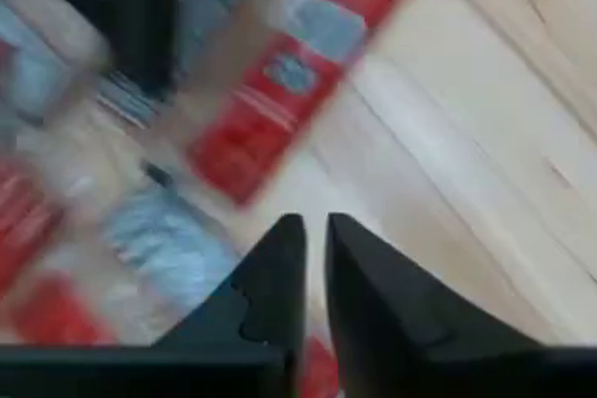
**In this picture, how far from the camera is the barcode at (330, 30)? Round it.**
about 0.27 m

